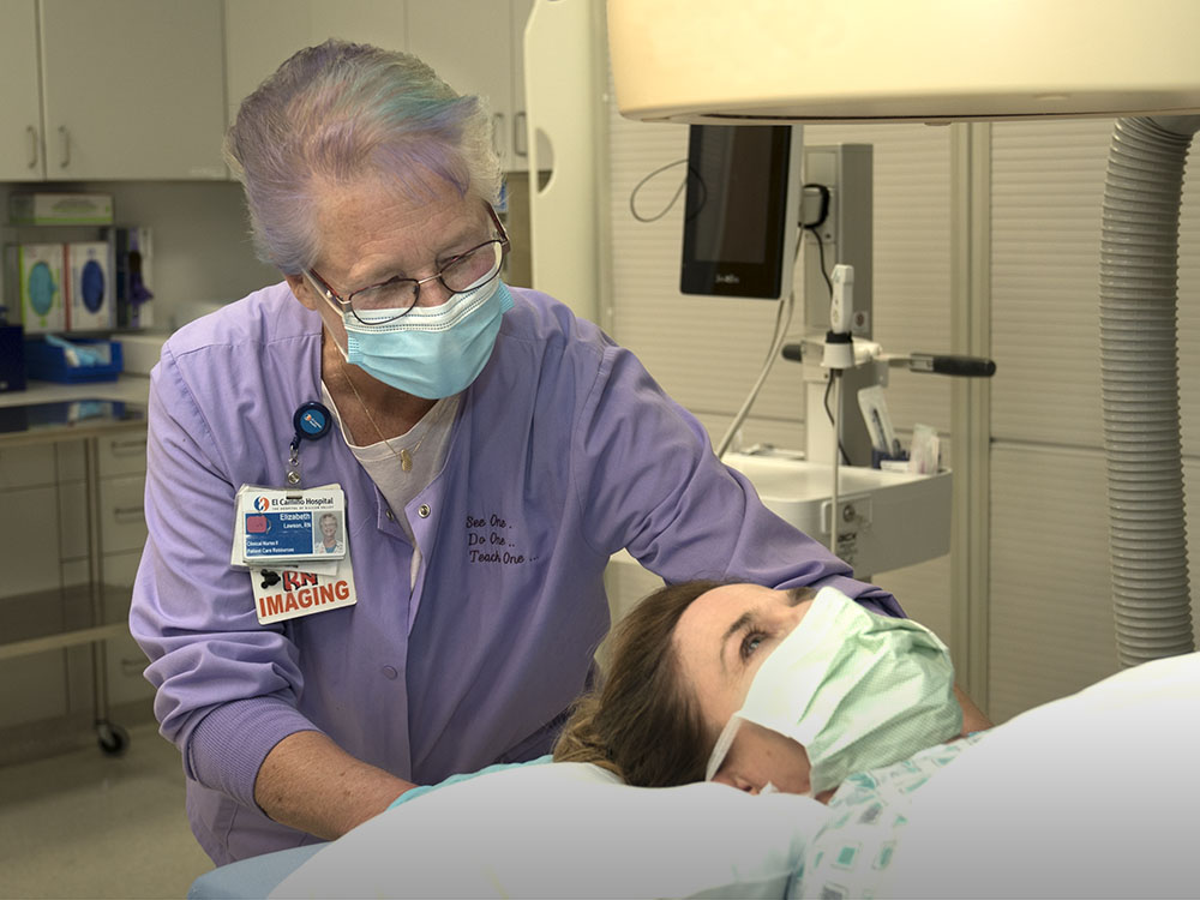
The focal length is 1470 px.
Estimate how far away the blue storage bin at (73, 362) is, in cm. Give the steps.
Endpoints: (25, 360), (123, 361)
True span ≈ 28.3 cm
Span in the image = sqrt((123 - 25)^2 + (361 - 360)^2) = 98 px
Distance = focal length * true span / span in the image = 1470 * 28.3 / 98 = 424.5 cm
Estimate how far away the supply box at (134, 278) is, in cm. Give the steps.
Endpoints: (129, 226), (137, 330)
True span ≈ 31.5 cm
Span in the image = sqrt((137 - 129)^2 + (330 - 226)^2) = 104 px
Distance = focal length * true span / span in the image = 1470 * 31.5 / 104 = 445.2 cm
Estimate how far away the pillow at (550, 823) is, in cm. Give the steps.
Endpoints: (315, 854), (805, 851)
True span ≈ 32.3 cm
Span in the image = sqrt((805 - 315)^2 + (854 - 851)^2) = 490 px
Distance = focal length * true span / span in the image = 1470 * 32.3 / 490 = 96.9 cm
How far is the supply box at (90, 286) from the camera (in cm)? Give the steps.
Endpoints: (89, 242), (91, 331)
True span ≈ 26.2 cm
Span in the image = sqrt((91 - 89)^2 + (331 - 242)^2) = 89 px
Distance = focal length * true span / span in the image = 1470 * 26.2 / 89 = 432.7 cm
